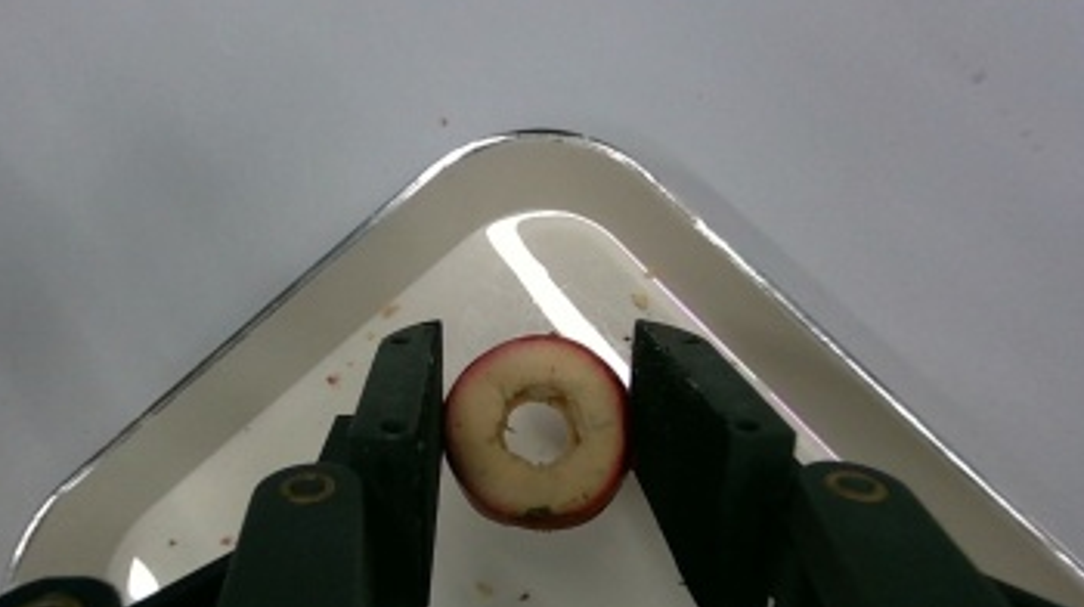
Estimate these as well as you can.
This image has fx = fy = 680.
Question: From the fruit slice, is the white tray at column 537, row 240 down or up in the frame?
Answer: up

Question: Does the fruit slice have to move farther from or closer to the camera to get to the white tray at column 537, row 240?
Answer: farther

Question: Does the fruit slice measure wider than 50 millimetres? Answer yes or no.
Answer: no

